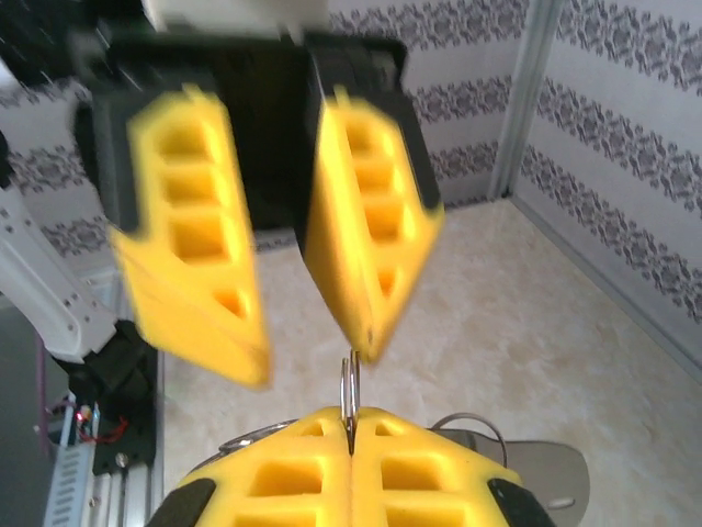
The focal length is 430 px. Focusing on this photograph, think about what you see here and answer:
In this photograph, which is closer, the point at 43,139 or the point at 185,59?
the point at 185,59

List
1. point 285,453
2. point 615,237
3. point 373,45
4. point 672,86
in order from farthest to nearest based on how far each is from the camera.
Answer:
1. point 615,237
2. point 672,86
3. point 373,45
4. point 285,453

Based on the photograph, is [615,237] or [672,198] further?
[615,237]

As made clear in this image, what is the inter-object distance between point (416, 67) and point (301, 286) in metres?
0.426

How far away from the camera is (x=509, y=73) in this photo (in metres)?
0.803

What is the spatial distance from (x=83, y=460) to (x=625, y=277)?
2.776ft

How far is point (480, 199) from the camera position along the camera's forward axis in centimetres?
99.3

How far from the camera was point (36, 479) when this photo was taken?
51.6 centimetres

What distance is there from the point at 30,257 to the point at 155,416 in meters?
0.273

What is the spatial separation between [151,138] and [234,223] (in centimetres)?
2.6

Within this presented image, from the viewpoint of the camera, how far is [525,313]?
2.254 feet

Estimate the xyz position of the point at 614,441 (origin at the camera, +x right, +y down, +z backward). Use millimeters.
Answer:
(327, 215, -529)

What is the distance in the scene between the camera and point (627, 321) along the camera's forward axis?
2.188 ft

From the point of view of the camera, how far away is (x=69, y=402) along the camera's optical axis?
589 mm

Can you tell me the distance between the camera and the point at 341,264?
0.105 m

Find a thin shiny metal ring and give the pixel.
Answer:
(349,395)

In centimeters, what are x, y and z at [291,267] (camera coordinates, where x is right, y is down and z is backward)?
(-10.9, -0.1, -78.4)

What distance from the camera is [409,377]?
0.608 metres
